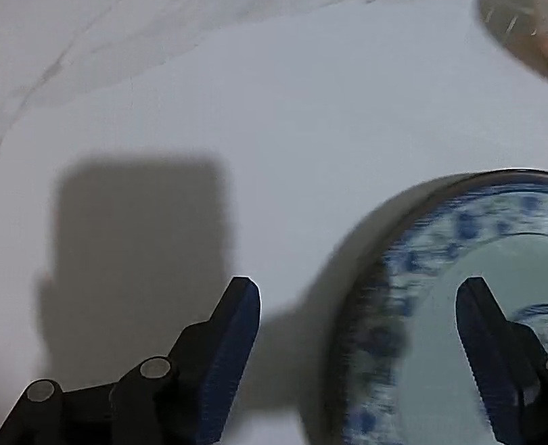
**Do you think the surface at (339,232) or the surface at (288,56) is closer to the camera?**
The surface at (339,232).

**Is the surface at (259,92) nearer to the point the photo was taken from than the surface at (367,356)? (yes/no)**
No.

**Does the surface at (113,55) appear deeper in the image than the surface at (260,386)? (yes/no)**
Yes.

**distance the surface at (288,56) and the surface at (517,67)
Answer in cm. Roughly is fine.**
16 cm.

**How far do you reckon the surface at (260,386) is from the surface at (259,92)? Answer in cm. Roughly is fine.**
16 cm.

